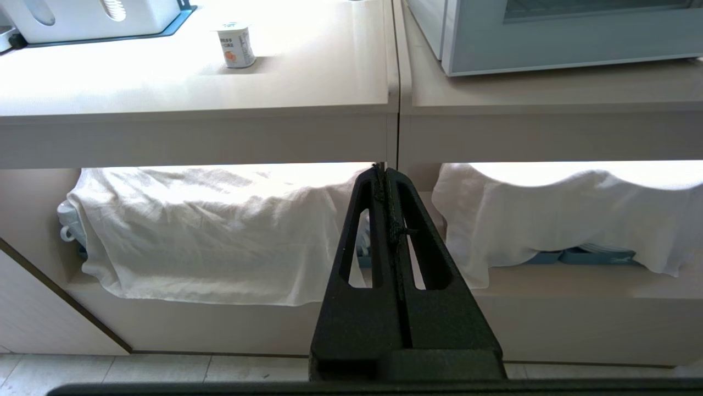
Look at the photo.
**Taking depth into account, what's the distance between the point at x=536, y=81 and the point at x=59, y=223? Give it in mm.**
About 1074 millimeters.

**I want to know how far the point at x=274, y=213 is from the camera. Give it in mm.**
About 799 millimeters.

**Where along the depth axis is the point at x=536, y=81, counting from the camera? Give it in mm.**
About 494 millimeters.

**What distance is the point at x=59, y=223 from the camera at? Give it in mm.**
About 874 millimeters.

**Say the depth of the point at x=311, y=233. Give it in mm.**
About 797 millimeters.

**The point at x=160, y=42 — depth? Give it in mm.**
About 696 millimeters.

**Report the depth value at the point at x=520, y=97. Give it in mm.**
About 469 millimeters.

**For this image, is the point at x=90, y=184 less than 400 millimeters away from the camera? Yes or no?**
No.

